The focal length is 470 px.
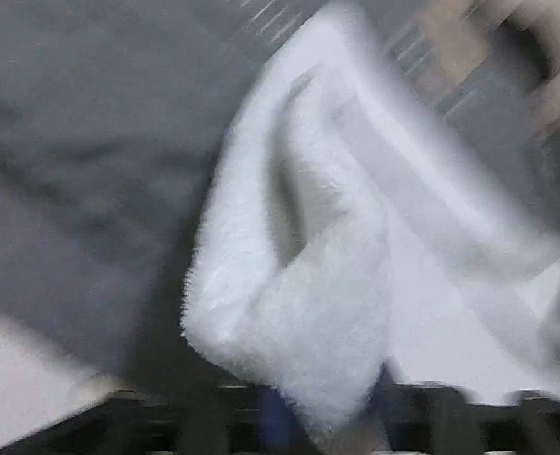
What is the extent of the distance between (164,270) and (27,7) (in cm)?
16.2

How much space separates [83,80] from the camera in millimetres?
212

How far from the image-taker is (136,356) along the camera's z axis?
0.570ft

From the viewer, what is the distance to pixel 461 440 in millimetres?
73

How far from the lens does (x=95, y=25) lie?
0.772ft

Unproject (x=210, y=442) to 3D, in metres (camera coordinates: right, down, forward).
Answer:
(-0.013, 0.038, 0.077)

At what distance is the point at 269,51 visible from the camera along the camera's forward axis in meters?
0.349

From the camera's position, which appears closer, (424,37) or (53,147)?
(53,147)

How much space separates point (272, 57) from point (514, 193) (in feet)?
1.538

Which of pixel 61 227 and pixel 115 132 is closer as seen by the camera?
pixel 61 227

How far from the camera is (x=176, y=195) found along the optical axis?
8.77 inches

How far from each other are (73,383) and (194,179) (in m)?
0.119

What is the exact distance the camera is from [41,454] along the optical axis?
0.215 feet

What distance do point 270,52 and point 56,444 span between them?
327 millimetres

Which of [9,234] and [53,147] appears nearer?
[9,234]

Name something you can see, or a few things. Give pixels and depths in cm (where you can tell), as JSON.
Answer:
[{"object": "grey cloth", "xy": [5, 87], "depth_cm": 17.9}, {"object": "white towel", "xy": [319, 225]}]

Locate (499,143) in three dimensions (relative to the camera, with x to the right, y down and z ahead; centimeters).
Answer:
(36.7, -14.6, 72.7)

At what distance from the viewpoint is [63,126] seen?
0.193m
